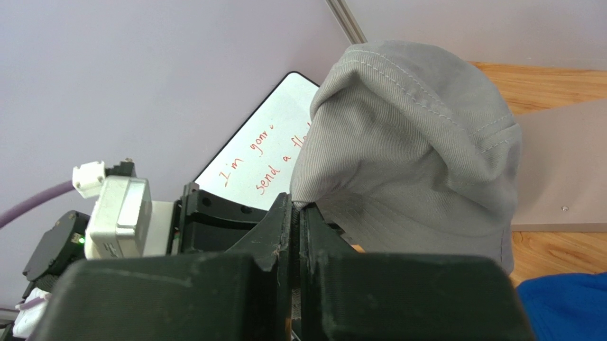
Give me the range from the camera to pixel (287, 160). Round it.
76 centimeters
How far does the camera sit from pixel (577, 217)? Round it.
45 centimeters
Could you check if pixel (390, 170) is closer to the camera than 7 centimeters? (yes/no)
no
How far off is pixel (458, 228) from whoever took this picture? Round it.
17 centimeters
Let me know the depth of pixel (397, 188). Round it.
16 centimeters
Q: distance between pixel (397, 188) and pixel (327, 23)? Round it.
80 centimeters
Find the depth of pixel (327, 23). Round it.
84 centimeters
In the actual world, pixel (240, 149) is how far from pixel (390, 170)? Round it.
66 centimeters
